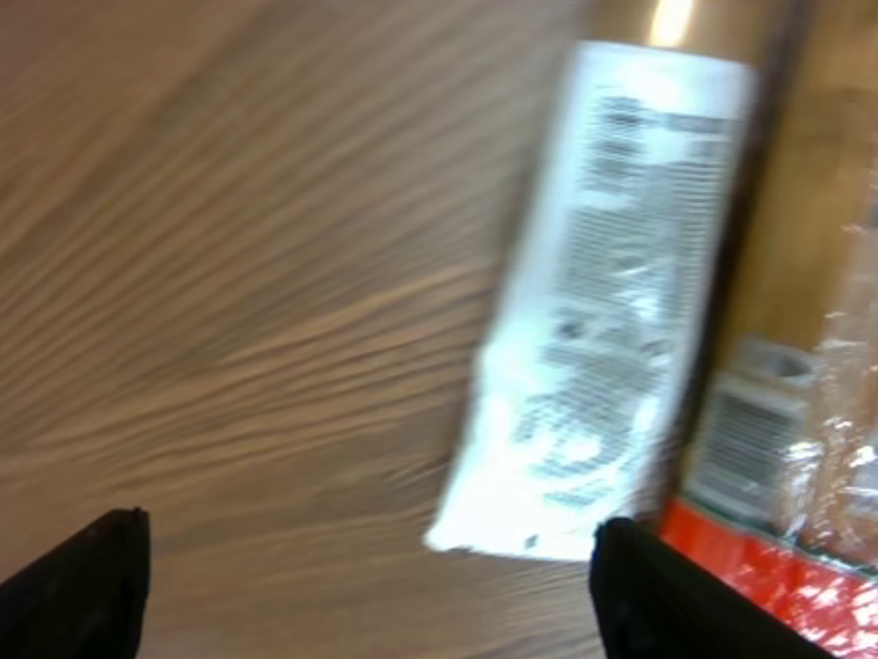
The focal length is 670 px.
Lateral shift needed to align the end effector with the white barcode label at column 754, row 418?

11.6 cm right

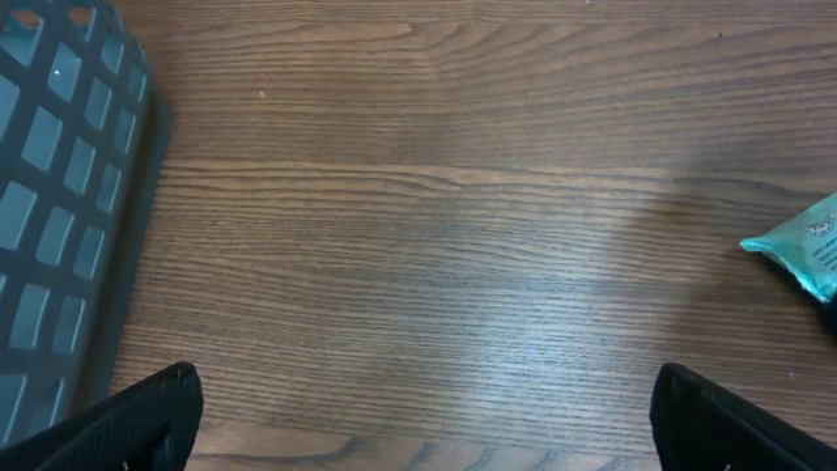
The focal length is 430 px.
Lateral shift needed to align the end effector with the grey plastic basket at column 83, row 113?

16.2 cm left

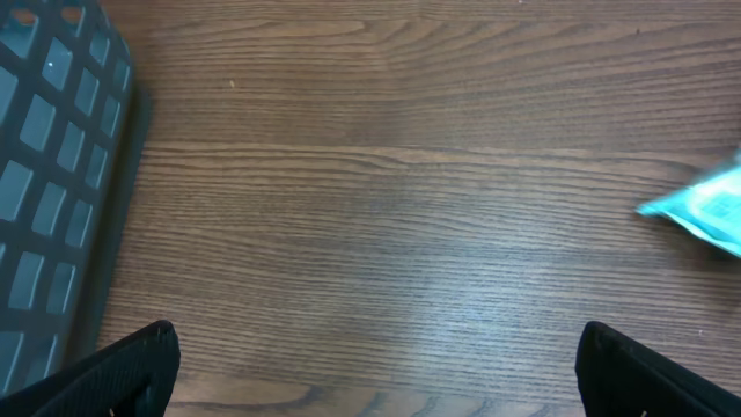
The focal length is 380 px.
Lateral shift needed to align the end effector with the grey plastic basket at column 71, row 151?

16.2 cm left

